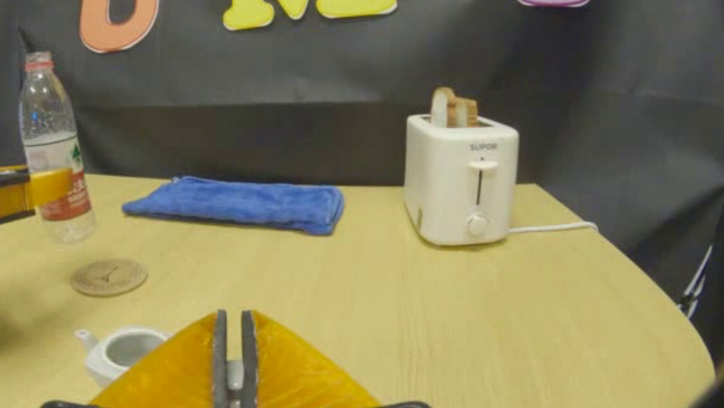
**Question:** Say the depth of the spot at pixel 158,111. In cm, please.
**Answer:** Estimated at 71.8 centimeters.

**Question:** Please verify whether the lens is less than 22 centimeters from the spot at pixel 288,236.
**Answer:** nope

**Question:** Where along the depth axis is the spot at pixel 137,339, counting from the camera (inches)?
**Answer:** Estimated at 8.1 inches.

